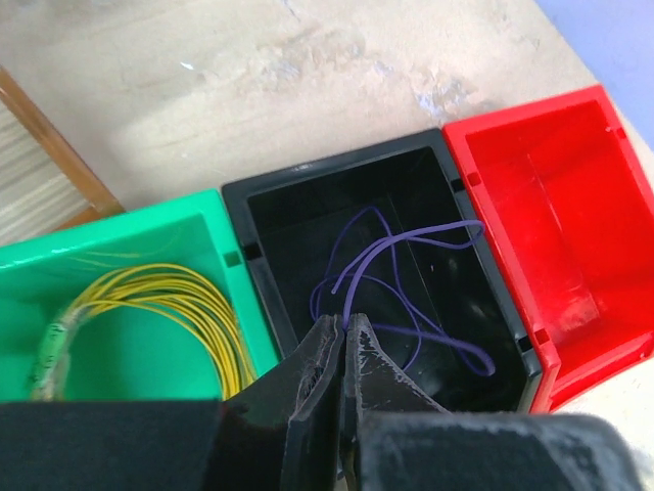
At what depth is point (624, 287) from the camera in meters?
0.282

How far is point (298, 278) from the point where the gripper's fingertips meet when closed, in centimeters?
13.6

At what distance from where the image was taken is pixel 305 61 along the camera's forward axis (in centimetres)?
32.2

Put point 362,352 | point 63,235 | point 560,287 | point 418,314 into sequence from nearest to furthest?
point 362,352
point 63,235
point 418,314
point 560,287

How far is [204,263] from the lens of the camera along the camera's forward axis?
267 millimetres

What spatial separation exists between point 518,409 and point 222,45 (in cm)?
30.3

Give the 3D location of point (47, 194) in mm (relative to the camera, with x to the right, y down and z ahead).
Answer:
(-164, -30, 274)

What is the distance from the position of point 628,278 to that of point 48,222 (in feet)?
1.201

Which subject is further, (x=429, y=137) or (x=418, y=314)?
(x=418, y=314)

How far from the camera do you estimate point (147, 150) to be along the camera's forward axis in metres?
0.291

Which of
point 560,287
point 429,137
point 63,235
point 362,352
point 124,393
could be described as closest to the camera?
point 362,352

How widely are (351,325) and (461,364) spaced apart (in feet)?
0.581

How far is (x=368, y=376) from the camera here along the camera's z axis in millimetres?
88

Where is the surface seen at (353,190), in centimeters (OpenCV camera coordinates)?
(1.6, -3.2, 25.9)

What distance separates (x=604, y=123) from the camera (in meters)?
0.258

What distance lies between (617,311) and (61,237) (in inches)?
13.29

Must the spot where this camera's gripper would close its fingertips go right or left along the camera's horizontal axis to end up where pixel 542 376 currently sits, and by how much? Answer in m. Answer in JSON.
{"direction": "right", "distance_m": 0.104}

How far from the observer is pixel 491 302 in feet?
0.733

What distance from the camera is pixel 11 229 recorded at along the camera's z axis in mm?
267

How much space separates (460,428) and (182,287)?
0.246 metres

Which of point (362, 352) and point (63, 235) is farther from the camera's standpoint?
point (63, 235)

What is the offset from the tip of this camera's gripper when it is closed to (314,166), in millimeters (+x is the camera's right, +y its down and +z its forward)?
(-13, -65, 71)

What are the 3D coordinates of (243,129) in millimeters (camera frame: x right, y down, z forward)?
(-55, -78, 303)

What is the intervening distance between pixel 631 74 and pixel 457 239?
28.6 cm

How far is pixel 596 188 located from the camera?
278mm

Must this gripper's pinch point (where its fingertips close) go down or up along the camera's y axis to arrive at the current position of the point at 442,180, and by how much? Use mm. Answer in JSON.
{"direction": "up", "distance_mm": 61}

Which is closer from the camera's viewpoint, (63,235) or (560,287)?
(63,235)
